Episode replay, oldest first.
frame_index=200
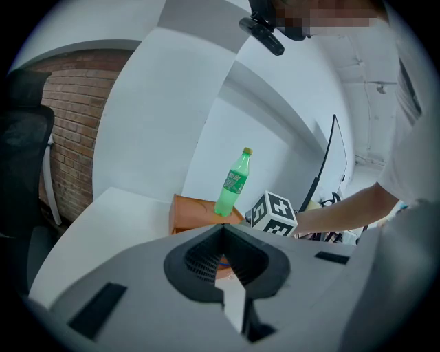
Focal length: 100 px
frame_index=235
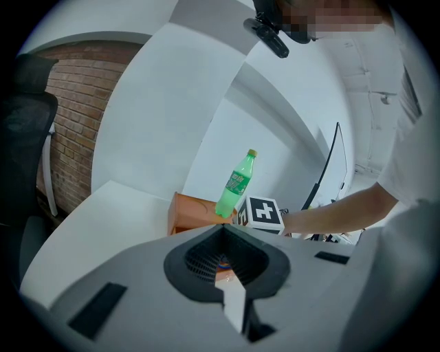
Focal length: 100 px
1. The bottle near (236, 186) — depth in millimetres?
305 millimetres
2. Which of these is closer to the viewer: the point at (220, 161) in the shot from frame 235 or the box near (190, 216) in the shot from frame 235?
the box near (190, 216) in the shot from frame 235
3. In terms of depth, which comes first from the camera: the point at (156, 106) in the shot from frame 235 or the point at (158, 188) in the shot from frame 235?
the point at (156, 106) in the shot from frame 235
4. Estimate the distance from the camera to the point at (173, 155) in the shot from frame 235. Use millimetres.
355 millimetres
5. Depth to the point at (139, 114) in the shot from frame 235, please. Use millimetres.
274 millimetres
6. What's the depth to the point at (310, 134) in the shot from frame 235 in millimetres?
628 millimetres
